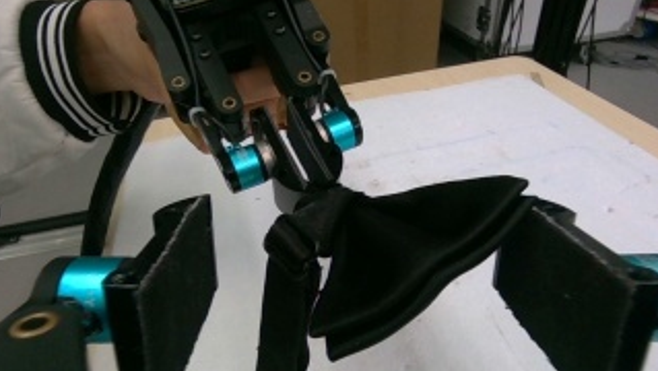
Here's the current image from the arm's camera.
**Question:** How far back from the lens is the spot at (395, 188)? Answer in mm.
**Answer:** Around 423mm.

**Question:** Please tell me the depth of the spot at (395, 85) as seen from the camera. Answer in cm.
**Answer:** Around 64.4cm.

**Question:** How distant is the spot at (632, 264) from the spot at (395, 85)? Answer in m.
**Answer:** Around 0.594m.

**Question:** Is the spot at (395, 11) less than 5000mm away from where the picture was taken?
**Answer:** Yes.

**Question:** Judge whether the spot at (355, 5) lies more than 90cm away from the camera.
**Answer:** Yes.

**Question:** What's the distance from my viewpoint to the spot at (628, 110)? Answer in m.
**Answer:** Around 1.890m.

